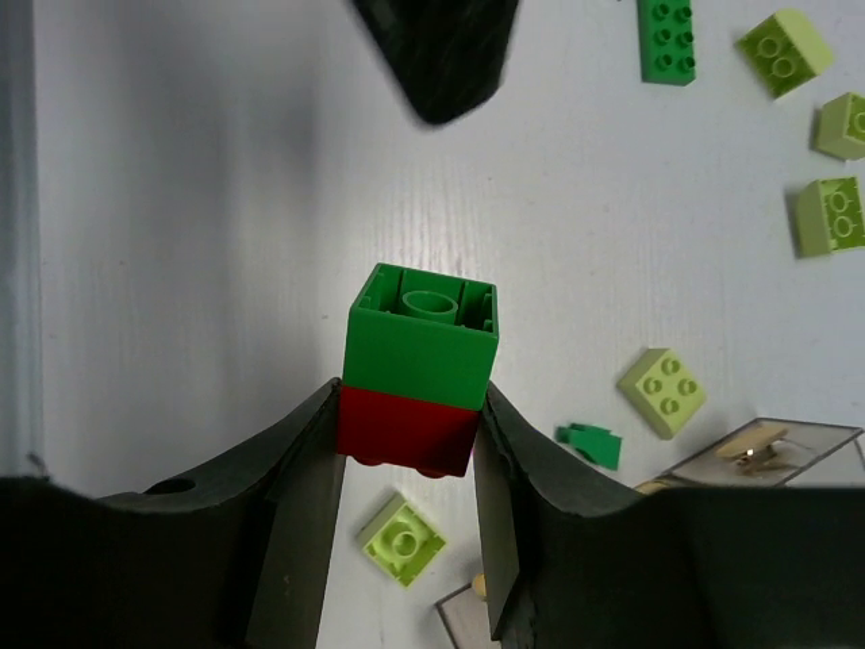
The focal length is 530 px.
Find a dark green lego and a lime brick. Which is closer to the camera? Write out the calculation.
Dark green lego: at (422, 341), depth: about 11.3 cm
Lime brick: at (658, 386), depth: about 30.0 cm
Comparison: 11.3 < 30.0
Answer: dark green lego
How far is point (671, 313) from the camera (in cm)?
32.7
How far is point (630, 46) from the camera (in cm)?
33.1
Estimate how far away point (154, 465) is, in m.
0.258
